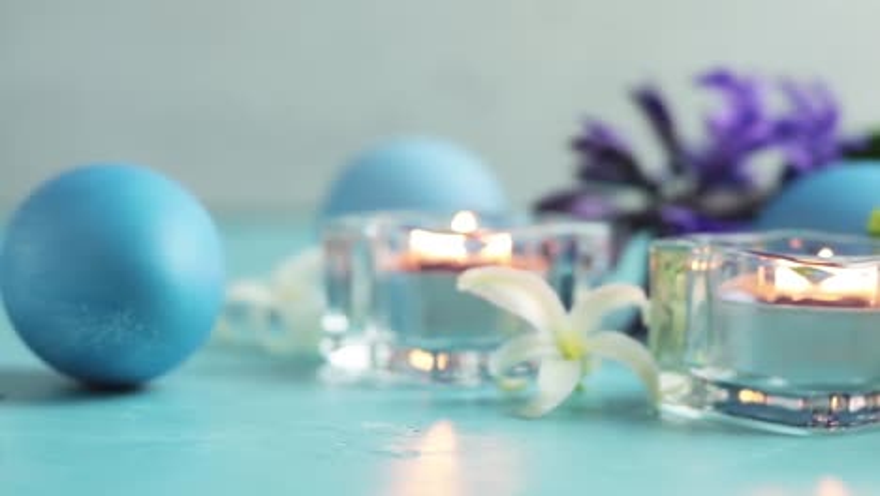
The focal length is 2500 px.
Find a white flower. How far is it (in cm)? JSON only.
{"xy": [559, 333], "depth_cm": 47.0}
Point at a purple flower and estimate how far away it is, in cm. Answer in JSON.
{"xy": [711, 160], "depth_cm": 57.8}
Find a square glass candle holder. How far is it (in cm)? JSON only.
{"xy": [425, 295], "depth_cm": 49.2}
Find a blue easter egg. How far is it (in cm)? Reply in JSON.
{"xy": [414, 181], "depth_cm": 60.9}
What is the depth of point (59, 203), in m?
0.461
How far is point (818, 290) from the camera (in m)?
0.441
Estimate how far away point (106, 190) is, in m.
0.464
